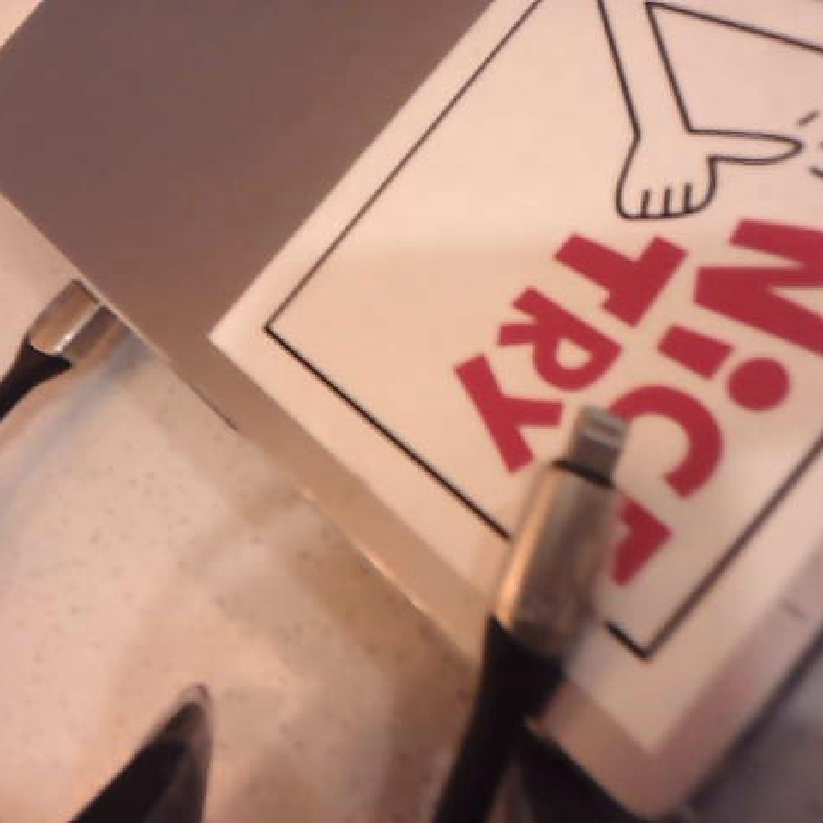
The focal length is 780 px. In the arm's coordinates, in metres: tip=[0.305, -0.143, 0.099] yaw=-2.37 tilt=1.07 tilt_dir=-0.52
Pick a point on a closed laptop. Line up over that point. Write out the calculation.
Closed laptop: pixel (211, 155)
Going straight down, the gripper lands at: (429, 744)
Offset right in the picture ≈ -0.033 m
Offset up in the picture ≈ 0.101 m
Picture right, in the arm's axes = (cos(yaw), sin(yaw)) = (cos(-2.37), sin(-2.37)) = (-0.717, -0.697)
Picture up, in the arm's axes = (-sin(yaw), cos(yaw)) = (0.697, -0.717)
Move = offset right × picture right + offset up × picture up = -0.033 × (-0.717, -0.697) + 0.101 × (0.697, -0.717) = (0.094, -0.049) m
Goal = tip + move = (0.305, -0.143) + (0.094, -0.049) = (0.399, -0.192) m
Length of the move = √(0.094² + (-0.049)²) = 0.106 m
Lined up to begin with (within 0.02 m)? 0.106 ≥ 0.02, so no
